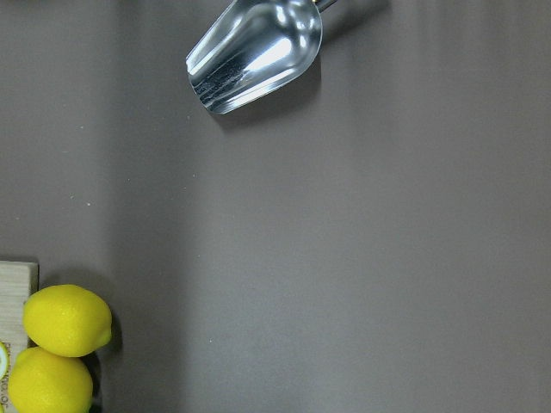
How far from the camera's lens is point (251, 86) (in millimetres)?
399

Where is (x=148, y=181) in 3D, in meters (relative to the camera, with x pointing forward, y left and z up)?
(0.430, 0.138, 0.026)

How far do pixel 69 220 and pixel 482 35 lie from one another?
0.486 metres

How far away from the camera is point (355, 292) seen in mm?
431

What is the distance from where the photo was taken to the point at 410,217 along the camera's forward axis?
429 mm

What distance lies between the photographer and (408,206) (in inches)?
16.86

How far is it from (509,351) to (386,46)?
0.356m

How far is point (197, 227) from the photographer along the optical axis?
0.431 m

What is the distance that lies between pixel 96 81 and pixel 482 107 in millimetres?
414

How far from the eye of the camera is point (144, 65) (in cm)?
42.6

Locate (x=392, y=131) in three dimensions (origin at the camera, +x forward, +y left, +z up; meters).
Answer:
(0.426, -0.124, 0.079)

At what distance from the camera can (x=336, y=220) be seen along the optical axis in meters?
0.429

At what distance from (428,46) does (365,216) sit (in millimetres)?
192

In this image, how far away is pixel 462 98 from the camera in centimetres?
42.4

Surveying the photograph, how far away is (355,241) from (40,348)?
339 millimetres

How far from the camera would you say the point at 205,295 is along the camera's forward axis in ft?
1.420

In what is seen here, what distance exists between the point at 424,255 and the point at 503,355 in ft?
0.463

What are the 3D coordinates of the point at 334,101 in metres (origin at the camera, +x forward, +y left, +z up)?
(0.426, -0.062, 0.111)
